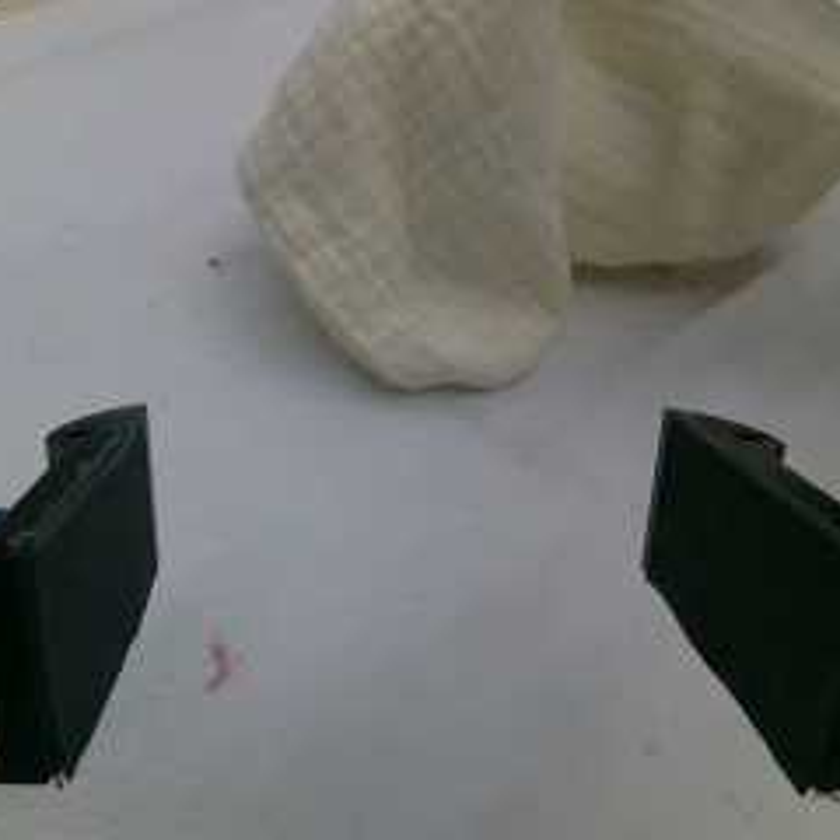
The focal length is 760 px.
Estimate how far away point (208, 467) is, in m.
0.195
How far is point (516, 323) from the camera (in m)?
0.216
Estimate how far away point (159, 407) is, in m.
0.208
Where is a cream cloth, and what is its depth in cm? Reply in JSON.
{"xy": [495, 141], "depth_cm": 19.1}
